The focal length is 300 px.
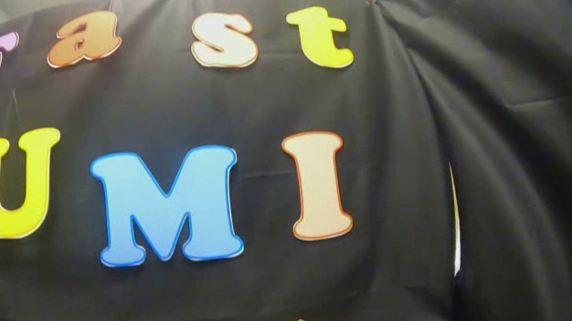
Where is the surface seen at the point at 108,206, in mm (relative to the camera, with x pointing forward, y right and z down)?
(573, -406, 112)

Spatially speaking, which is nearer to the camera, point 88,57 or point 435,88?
point 88,57

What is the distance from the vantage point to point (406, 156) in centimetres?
79.7

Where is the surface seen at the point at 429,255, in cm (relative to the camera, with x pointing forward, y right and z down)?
(73.2, 43.4, 28.1)

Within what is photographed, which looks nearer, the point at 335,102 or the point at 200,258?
the point at 200,258

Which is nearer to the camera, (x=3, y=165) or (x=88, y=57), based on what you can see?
(x=3, y=165)

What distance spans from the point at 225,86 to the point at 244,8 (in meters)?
0.376

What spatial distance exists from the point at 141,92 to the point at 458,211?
3.107 ft

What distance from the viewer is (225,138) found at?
2.271 feet

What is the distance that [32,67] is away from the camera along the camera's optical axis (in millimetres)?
578

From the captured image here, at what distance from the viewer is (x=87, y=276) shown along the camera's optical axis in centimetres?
51.6

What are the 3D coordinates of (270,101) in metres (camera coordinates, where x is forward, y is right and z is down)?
(0.752, -0.036, -0.175)

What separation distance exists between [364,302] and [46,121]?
1013mm

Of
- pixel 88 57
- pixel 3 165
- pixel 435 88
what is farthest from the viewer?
pixel 435 88

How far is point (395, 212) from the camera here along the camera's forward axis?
76.1cm

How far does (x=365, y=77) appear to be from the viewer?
859 mm

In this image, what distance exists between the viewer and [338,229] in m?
0.709

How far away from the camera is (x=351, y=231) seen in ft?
2.366

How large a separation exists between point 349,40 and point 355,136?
399 millimetres

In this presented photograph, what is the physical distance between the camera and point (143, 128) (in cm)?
64.3

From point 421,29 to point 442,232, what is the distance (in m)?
0.726

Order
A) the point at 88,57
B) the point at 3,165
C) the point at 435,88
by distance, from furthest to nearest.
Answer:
the point at 435,88
the point at 88,57
the point at 3,165

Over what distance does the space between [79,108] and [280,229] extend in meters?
0.624
